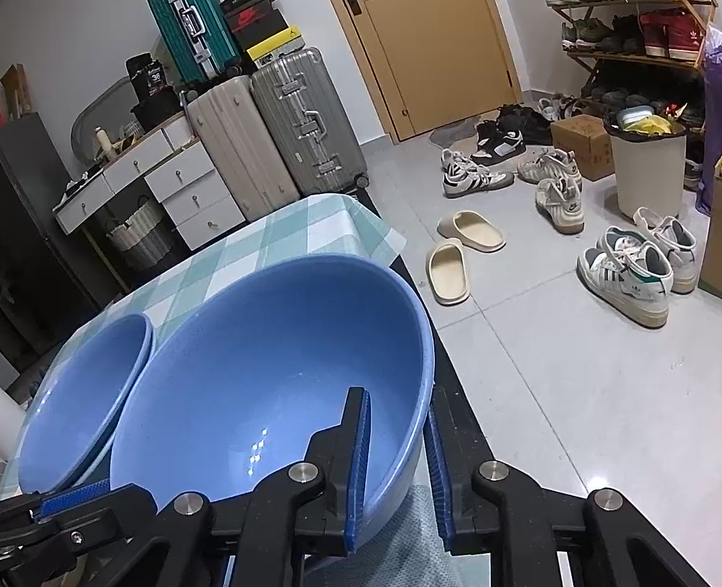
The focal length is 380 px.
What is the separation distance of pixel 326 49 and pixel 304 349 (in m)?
2.56

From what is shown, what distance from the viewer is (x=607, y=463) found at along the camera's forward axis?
54.5 centimetres

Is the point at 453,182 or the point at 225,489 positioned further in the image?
the point at 453,182

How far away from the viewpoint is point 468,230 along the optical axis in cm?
127.9

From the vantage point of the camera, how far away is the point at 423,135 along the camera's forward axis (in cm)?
249.7

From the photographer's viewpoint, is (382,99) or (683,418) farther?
(382,99)

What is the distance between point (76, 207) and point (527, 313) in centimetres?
247.1

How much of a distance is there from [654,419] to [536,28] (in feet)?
8.60

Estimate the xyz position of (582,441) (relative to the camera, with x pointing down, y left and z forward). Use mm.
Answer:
(292, -433, 607)

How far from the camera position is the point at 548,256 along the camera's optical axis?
104.8 centimetres

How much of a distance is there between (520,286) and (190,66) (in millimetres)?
1925

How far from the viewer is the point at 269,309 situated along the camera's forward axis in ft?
0.83

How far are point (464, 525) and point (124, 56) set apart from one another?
9.685ft

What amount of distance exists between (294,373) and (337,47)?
2.58 meters

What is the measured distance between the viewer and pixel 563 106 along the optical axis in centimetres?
169.9

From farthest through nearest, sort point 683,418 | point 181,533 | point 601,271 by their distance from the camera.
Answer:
point 601,271 > point 683,418 > point 181,533

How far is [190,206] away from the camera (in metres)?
2.01

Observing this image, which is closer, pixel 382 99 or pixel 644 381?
pixel 644 381

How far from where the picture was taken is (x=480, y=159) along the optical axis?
1.69m

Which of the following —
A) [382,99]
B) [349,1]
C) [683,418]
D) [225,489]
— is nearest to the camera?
[225,489]

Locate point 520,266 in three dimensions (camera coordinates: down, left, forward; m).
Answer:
(-0.086, -0.482, 1.068)

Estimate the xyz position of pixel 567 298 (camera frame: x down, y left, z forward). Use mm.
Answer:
(9, -550, 900)

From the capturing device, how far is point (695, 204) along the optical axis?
0.93 meters
